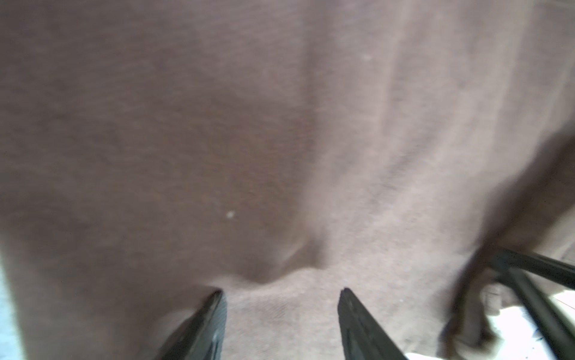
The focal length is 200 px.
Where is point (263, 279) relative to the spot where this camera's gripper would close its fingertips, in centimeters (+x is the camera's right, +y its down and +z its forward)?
(-0.8, -0.8, 0.5)

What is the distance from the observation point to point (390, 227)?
0.375 ft

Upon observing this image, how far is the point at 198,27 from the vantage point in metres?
0.06

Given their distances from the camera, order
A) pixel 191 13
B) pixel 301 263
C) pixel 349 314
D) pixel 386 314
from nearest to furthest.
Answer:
pixel 191 13 < pixel 349 314 < pixel 301 263 < pixel 386 314

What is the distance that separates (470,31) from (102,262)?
17.0 centimetres

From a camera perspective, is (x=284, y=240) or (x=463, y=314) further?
(x=463, y=314)

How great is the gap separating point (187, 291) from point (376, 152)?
102 mm

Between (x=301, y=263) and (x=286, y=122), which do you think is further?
(x=301, y=263)

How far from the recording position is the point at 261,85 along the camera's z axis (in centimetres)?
6.8

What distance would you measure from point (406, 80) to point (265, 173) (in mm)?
70

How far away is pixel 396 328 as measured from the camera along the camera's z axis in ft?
0.52

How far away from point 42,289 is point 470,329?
0.921 ft

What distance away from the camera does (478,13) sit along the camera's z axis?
85 mm

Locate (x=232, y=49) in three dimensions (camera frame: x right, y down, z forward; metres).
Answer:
(-0.015, -0.039, 0.062)

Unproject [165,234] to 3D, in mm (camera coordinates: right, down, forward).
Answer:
(-44, 17, 77)

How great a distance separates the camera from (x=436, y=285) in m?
0.16

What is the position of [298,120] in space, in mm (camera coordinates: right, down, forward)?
(6, -23, 77)

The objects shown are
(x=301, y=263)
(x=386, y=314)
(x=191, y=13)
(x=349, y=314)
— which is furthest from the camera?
(x=386, y=314)

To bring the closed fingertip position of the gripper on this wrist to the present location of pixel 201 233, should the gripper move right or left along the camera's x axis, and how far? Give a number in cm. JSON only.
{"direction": "left", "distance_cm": 3.1}

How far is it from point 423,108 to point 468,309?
184 millimetres

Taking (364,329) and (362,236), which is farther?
(362,236)

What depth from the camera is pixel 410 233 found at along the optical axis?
12.2 centimetres

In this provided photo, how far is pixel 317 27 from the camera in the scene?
67 mm

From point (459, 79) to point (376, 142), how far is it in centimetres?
4.8

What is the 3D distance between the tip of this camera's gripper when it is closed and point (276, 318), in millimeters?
24

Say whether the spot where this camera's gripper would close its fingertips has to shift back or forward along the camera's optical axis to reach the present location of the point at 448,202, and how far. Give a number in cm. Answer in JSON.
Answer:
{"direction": "forward", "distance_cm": 3.1}

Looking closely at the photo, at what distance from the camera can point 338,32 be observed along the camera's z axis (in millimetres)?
69
